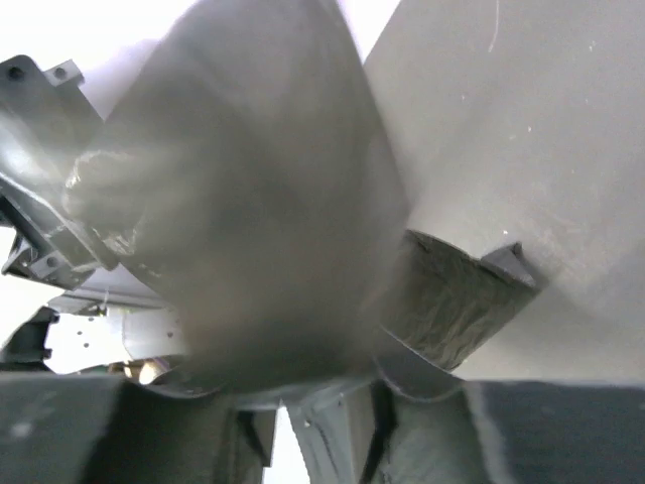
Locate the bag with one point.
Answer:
[262, 201]

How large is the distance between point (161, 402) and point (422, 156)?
49.8cm

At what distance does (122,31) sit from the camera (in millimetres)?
552

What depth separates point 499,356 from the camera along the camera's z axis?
366 mm

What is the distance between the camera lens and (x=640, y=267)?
297 mm

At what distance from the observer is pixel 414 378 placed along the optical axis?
73 millimetres

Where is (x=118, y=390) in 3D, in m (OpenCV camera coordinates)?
(-0.020, 0.014, 0.039)

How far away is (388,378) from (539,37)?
0.466 metres

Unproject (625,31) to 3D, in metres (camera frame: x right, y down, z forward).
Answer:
(0.267, -0.188, 0.344)

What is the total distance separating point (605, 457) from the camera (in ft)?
0.097

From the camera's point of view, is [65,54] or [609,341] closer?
[609,341]

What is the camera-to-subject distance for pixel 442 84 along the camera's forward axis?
1.644 feet

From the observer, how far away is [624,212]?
0.313 m

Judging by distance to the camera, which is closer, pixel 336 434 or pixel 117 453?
pixel 117 453

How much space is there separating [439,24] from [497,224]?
1.016ft

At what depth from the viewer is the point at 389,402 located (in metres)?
0.067

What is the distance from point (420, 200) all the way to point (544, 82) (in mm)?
176

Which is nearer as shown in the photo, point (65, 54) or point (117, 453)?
point (117, 453)
